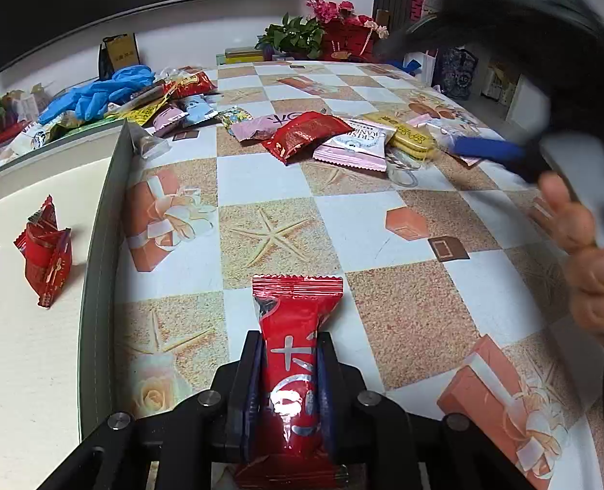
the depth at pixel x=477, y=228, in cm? 19.1 centimeters
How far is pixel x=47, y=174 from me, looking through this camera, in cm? 20.6 centimeters
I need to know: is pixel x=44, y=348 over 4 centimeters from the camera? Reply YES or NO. YES
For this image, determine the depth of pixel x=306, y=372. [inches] 3.7 inches
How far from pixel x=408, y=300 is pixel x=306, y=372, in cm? 7.6 centimeters
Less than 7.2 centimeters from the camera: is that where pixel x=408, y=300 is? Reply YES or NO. NO
